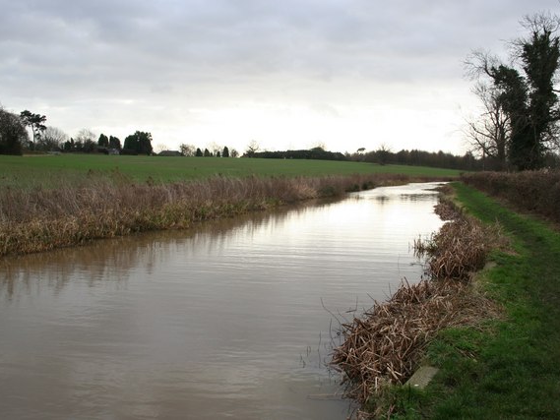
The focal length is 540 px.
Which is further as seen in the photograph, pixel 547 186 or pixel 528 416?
pixel 547 186

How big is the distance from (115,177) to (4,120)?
163 ft

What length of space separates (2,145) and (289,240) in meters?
54.9

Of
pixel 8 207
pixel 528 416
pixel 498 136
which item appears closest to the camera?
pixel 528 416

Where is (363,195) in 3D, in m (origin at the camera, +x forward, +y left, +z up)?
(49.73, -7.65, 1.35)

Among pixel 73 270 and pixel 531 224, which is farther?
pixel 531 224

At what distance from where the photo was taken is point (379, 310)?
7.99 m

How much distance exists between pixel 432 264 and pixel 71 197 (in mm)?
11822

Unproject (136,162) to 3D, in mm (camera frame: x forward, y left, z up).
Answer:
(62766, 16586, 5452)

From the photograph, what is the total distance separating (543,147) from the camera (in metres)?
39.3

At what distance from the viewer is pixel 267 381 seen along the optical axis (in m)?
6.52

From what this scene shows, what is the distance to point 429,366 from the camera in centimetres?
604

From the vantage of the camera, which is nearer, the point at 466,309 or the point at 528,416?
the point at 528,416

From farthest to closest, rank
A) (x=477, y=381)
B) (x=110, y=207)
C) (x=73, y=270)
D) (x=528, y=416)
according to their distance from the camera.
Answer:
(x=110, y=207), (x=73, y=270), (x=477, y=381), (x=528, y=416)

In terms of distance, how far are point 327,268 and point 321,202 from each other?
2559 centimetres

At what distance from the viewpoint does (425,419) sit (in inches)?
189

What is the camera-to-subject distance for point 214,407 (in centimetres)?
581

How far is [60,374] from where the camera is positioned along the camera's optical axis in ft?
21.9

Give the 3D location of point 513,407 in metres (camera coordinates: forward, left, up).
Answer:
(4.81, -2.06, -1.75)

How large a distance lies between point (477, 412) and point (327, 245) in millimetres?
12794

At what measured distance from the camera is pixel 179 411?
18.8ft

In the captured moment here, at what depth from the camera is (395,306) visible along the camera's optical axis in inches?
329

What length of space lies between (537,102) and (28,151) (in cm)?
6227
